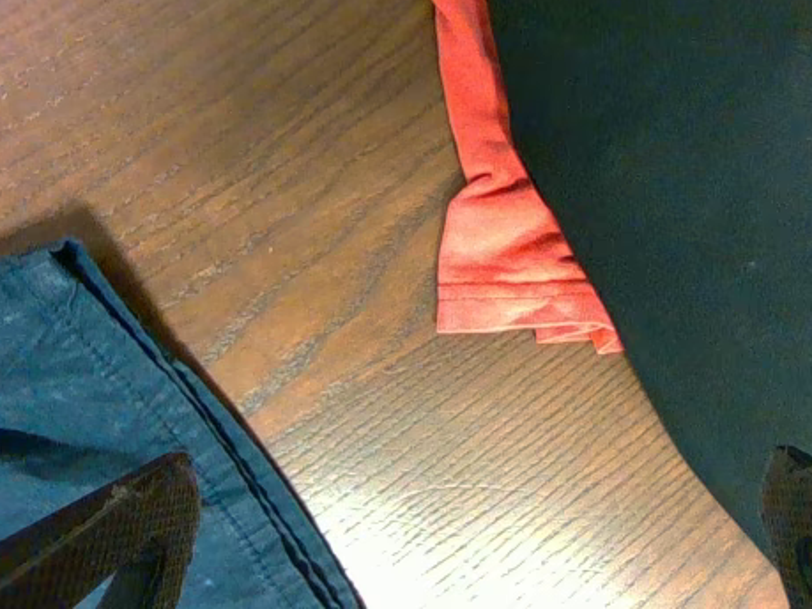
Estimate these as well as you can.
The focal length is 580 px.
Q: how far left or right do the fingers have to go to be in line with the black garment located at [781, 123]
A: Right 0.127 metres
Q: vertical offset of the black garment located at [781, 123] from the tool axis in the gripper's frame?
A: Up 0.035 metres
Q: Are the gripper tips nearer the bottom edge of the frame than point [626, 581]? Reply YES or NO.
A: NO
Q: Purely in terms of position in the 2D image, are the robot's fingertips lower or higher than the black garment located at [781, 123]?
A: Lower
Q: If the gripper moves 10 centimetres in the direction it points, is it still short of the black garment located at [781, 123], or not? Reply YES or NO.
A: YES
